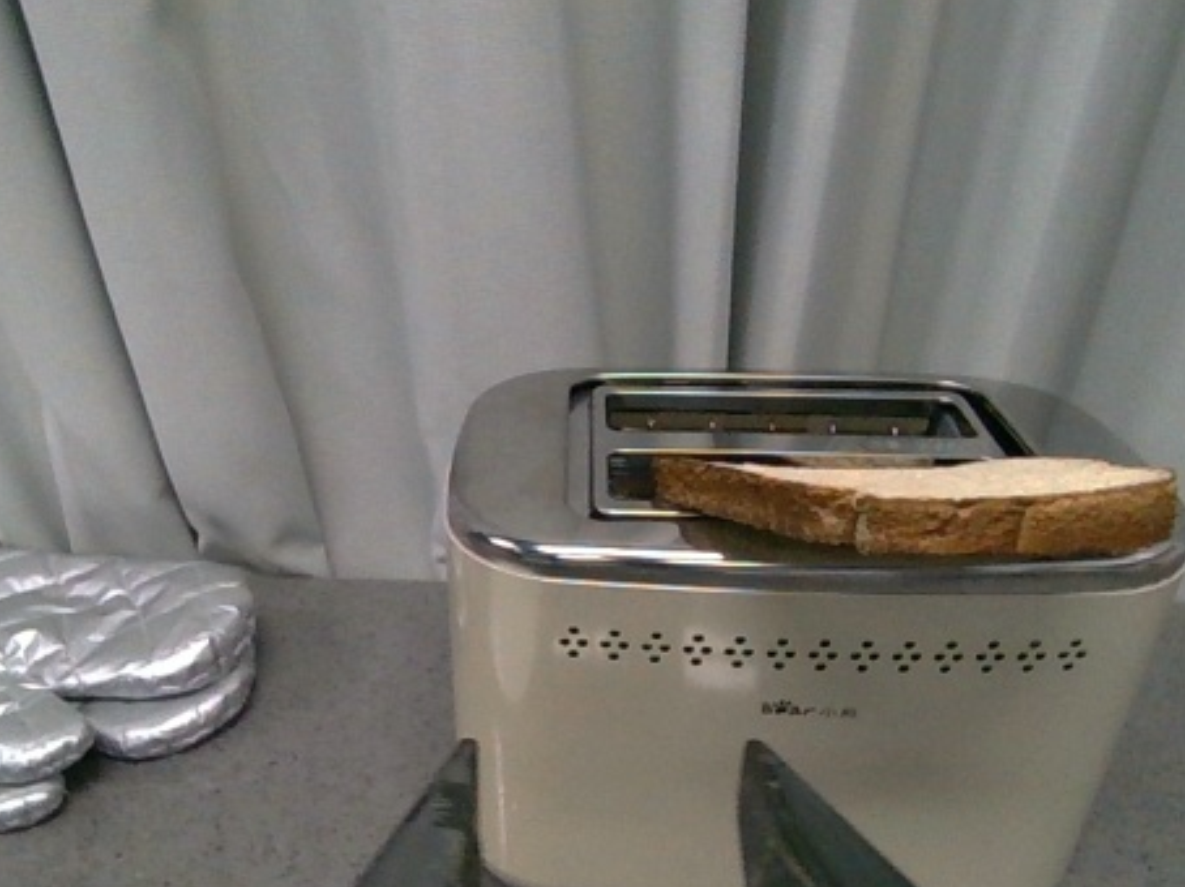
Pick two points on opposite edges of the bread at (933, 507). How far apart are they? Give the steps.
True size ~ 13.7 cm
Edge pixels: (679, 507), (1175, 507)
Size in the image = 1175 - 679 = 496 px
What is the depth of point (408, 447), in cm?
61.2
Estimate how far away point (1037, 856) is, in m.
0.388
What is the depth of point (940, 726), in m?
0.350
